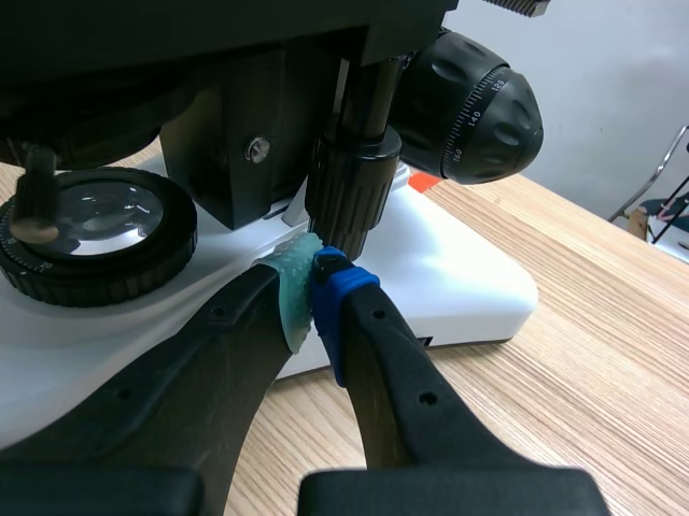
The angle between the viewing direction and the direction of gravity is 47°.
